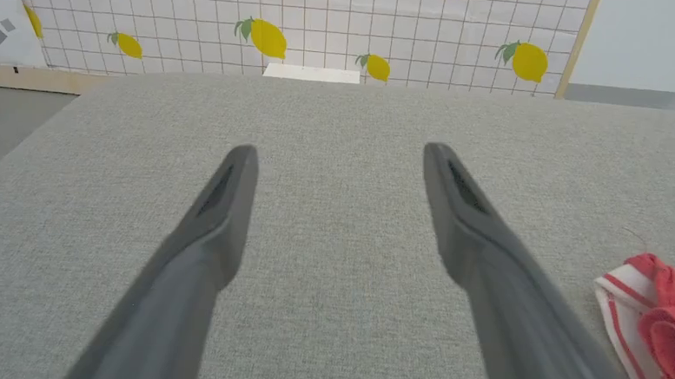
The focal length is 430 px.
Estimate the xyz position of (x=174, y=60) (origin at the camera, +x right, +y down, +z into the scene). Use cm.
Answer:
(-40.3, -31.9, 98.9)

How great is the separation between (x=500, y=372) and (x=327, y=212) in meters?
0.231

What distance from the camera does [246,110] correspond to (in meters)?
0.399

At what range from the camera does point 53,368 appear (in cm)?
21.6

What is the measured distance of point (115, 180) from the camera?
319 millimetres

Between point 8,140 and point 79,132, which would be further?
point 8,140

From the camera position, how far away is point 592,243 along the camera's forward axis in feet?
0.951

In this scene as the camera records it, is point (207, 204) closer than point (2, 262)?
Yes

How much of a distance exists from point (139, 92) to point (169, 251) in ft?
1.383

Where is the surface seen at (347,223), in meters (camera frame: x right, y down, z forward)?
(0.007, 0.022, 0.291)

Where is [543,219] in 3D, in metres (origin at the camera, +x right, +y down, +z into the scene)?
(0.143, 0.020, 0.304)

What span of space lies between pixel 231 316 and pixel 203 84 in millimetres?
290

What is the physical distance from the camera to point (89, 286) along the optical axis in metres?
0.249

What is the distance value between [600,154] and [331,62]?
696mm

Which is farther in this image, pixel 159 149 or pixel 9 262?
pixel 159 149

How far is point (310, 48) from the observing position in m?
0.944

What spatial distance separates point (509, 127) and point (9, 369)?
0.408 meters

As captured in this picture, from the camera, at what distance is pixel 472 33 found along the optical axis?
0.896 metres

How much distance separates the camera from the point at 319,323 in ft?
0.786

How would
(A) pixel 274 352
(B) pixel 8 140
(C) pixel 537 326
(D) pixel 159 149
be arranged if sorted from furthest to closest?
(B) pixel 8 140
(D) pixel 159 149
(A) pixel 274 352
(C) pixel 537 326

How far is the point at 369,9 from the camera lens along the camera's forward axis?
87.4 cm

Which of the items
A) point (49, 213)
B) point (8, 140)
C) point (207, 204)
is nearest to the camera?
point (207, 204)

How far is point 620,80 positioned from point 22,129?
5.139 feet
